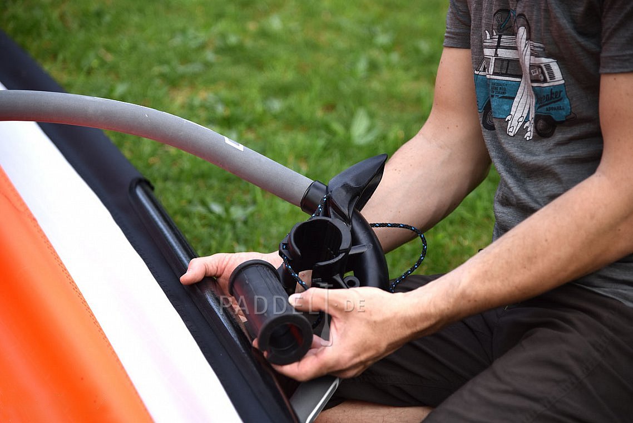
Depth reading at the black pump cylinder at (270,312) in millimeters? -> 994 mm
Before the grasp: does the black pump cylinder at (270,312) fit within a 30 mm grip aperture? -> no
